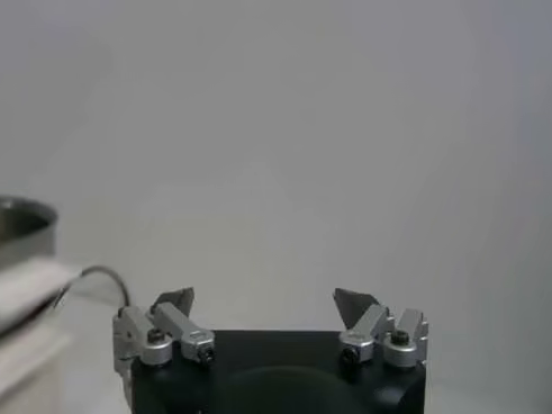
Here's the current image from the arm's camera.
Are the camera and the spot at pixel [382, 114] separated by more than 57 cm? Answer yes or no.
no
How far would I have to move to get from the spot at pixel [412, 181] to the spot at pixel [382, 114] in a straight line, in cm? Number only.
9.0
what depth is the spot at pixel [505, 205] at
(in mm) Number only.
440
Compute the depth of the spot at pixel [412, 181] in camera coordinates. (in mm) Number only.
462
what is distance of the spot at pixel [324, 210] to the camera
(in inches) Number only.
19.6
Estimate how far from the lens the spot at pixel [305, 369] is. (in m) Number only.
0.140
